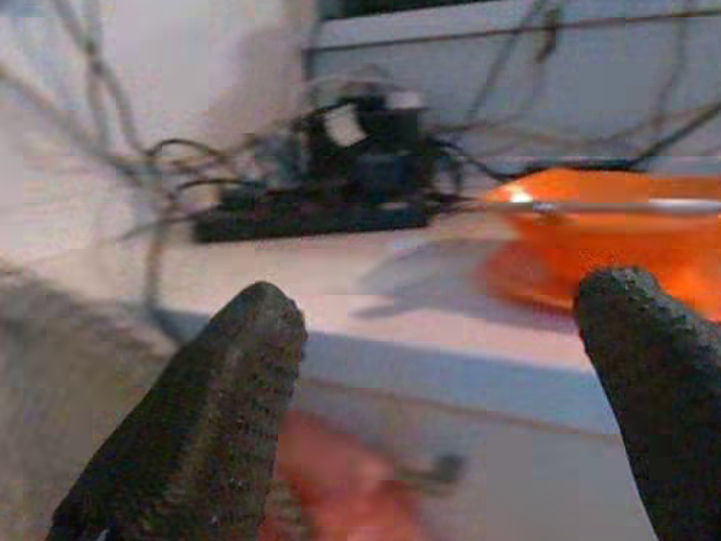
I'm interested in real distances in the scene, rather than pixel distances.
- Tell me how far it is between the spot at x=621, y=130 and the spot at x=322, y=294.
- The distance is about 474 millimeters.
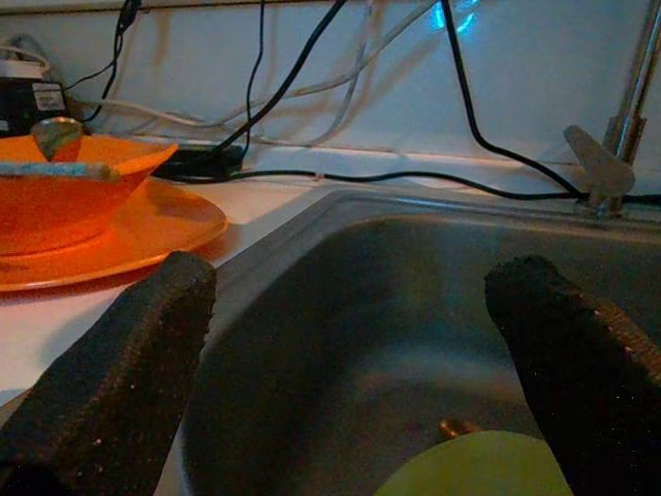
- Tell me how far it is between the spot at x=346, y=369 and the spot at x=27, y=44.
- The distance is about 632 millimeters.
